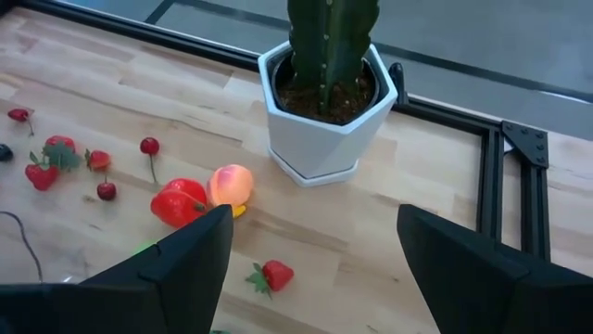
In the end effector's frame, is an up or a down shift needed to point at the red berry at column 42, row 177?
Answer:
down
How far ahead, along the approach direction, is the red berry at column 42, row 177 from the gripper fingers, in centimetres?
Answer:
25.3 cm
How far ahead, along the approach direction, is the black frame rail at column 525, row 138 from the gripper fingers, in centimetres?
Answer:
31.4 cm
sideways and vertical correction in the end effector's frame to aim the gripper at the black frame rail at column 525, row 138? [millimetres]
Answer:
right: 316 mm, then down: 60 mm
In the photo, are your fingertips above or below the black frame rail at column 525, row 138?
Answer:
below
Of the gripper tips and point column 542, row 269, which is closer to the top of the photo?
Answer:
the gripper tips
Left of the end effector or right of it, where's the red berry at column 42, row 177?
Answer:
left
